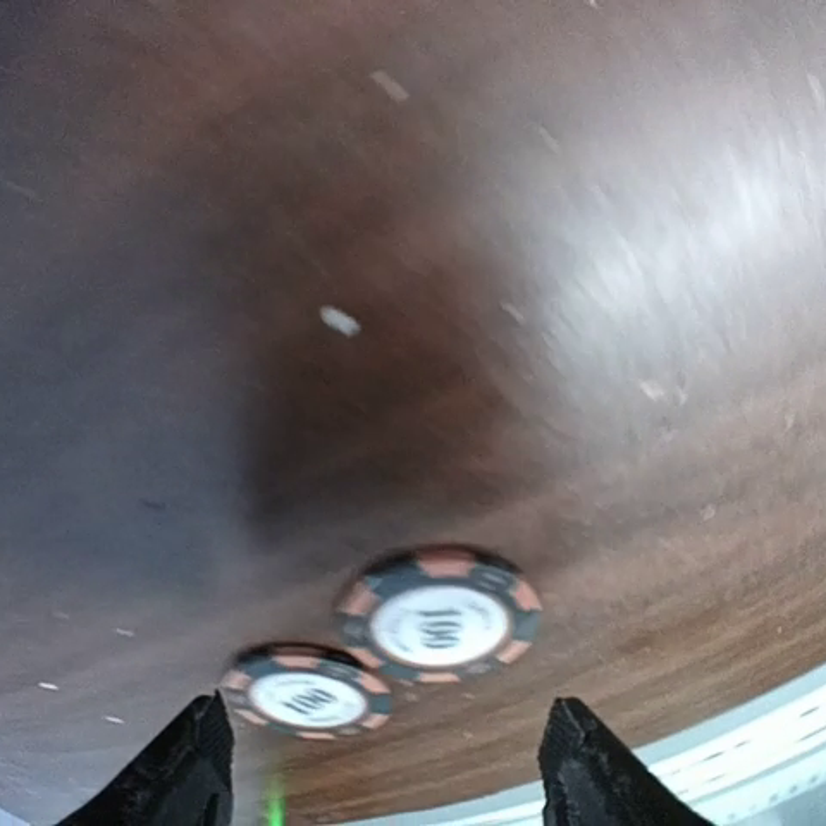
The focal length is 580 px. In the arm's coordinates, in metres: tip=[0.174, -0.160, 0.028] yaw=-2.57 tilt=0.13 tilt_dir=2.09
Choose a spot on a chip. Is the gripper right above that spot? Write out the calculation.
Chip: pixel (436, 615)
Going straight down, the gripper lands at: (387, 627)
Gap right in the image ≈ 0.010 m
Gap up in the image ≈ 0.004 m
Image right, in the arm's axes = (cos(yaw), sin(yaw)) = (cos(-2.57), sin(-2.57)) = (-0.841, -0.541)
Image up, in the arm's axes = (-sin(yaw), cos(yaw)) = (0.541, -0.841)
Move = gap right × image right + gap up × image up = 0.010 × (-0.841, -0.541) + 0.004 × (0.541, -0.841) = (-0.006, -0.009) m
Target = tip + move = (0.174, -0.160) + (-0.006, -0.009) = (0.168, -0.169) m
Length of the move = √((-0.006)² + (-0.009)²) = 0.011 m
Lined up (within 0.02 m)? 0.011 < 0.02, so yes
